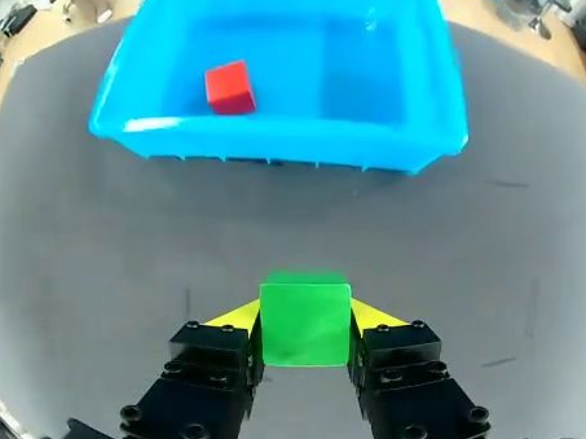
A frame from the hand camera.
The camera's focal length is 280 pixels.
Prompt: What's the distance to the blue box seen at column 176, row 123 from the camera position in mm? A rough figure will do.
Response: 127 mm

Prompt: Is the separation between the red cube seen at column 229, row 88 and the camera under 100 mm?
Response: Nope

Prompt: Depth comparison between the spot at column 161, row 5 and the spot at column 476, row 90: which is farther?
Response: The spot at column 476, row 90

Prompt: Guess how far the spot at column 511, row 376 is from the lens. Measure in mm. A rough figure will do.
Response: 165 mm

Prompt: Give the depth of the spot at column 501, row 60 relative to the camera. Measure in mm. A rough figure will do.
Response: 196 mm

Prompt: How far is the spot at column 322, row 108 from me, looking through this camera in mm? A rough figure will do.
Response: 196 mm

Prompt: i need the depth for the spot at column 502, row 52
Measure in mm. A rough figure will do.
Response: 197 mm

